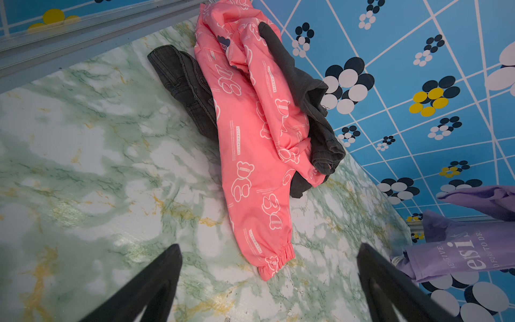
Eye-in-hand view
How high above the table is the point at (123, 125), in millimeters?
0

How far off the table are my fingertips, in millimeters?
205

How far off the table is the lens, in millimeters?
289

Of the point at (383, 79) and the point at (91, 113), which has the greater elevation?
point at (383, 79)

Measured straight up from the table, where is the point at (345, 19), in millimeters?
193

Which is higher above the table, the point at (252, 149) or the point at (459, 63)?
point at (459, 63)

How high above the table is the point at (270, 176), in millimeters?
52

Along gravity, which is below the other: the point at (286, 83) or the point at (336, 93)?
point at (336, 93)

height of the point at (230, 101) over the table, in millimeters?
87

